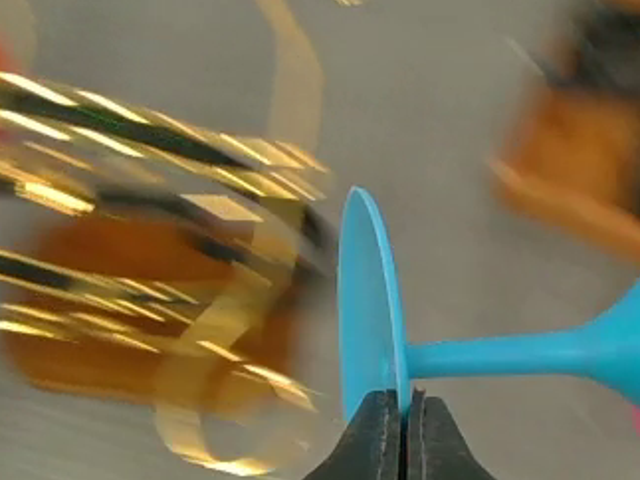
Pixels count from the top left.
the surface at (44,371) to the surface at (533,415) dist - 34.0 centimetres.
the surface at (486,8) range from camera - 65.6 centimetres.
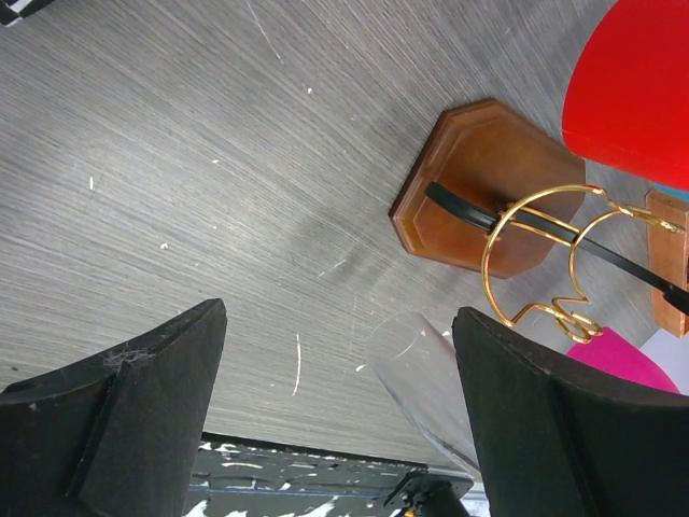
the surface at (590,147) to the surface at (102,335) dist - 31.6 centimetres.
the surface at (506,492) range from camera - 10.1 centimetres.
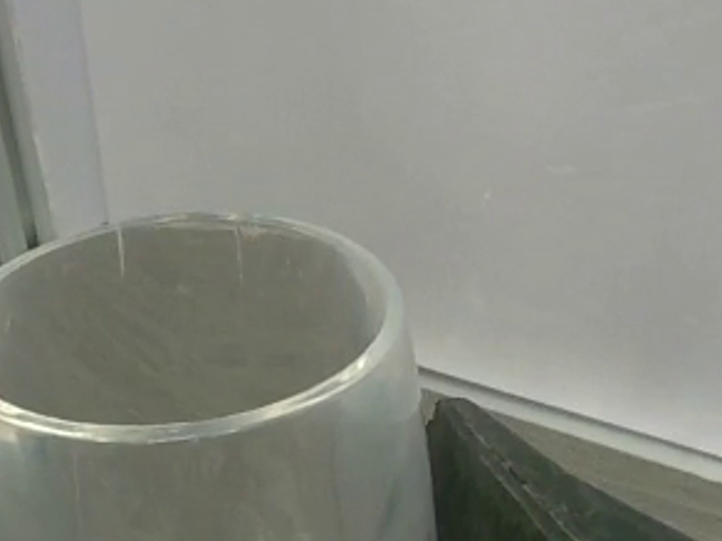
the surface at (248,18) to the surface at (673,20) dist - 13.9 centimetres.
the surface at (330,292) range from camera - 15.2 centimetres.
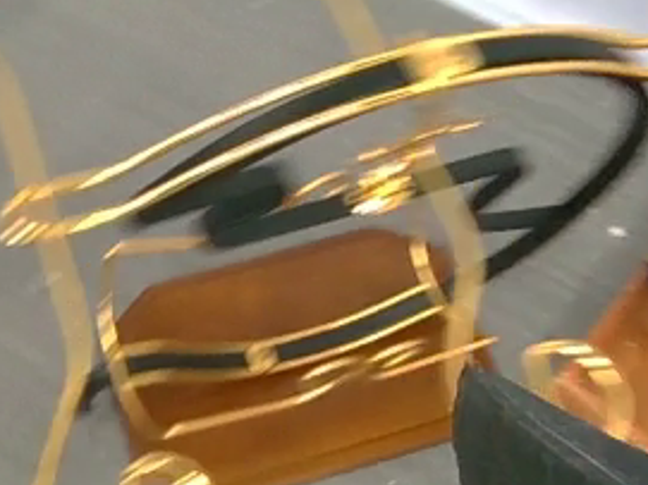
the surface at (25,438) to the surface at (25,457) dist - 1.1 centimetres.
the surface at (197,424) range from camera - 51.9 centimetres.
